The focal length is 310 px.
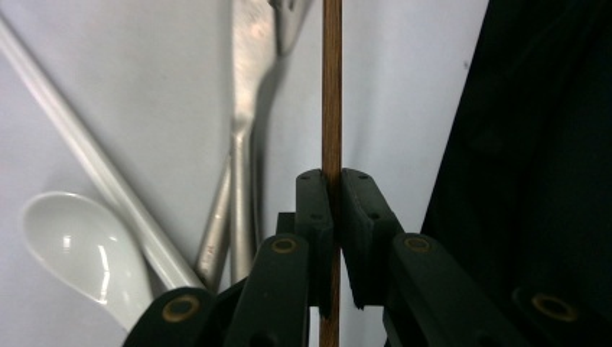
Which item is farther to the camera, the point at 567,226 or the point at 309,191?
the point at 567,226

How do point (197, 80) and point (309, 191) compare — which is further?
point (197, 80)

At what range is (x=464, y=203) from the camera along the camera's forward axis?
198 mm

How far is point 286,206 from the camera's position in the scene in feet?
0.50

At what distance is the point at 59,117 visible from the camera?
15.6 cm

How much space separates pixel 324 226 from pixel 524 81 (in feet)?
0.60

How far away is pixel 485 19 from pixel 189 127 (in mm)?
157

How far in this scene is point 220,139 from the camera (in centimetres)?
15.5

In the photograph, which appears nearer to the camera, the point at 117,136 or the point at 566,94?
the point at 117,136

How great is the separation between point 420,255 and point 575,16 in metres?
0.20

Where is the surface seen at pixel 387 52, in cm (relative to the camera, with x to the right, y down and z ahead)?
(4.1, -6.0, 15.6)

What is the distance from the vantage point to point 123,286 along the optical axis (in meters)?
0.15

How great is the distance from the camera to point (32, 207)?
0.13 meters

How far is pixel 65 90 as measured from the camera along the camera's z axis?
15.6 centimetres

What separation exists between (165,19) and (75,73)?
5.2 centimetres

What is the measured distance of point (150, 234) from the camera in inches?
5.91

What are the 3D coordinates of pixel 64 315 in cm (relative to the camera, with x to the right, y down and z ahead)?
(-11.8, 6.9, 15.2)

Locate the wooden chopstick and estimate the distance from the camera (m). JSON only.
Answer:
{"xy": [331, 87], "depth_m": 0.089}
